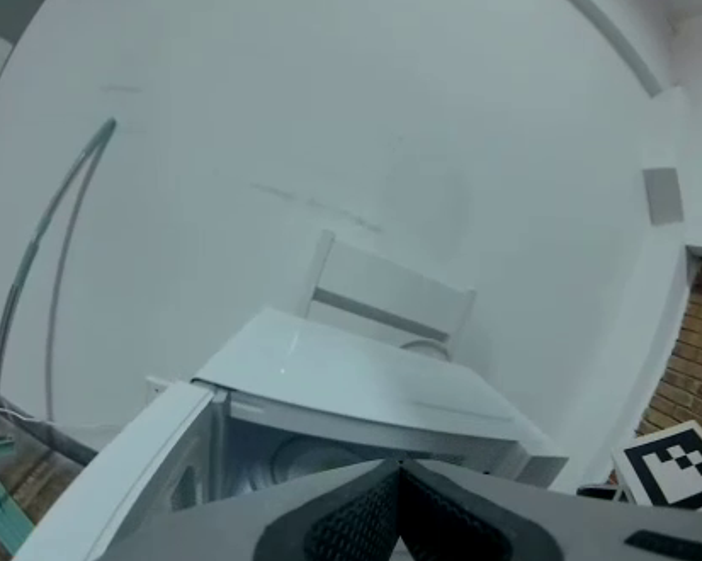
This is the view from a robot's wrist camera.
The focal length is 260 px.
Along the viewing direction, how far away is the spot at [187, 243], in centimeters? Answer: 49.0 cm
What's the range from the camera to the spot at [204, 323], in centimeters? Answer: 50.1 cm
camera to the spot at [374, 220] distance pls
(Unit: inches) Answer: 20.6 in
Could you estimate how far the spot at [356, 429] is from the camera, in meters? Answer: 0.205 m
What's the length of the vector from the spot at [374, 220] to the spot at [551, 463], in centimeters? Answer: 50.7 cm
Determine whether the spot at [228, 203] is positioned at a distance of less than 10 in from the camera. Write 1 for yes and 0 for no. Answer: 0
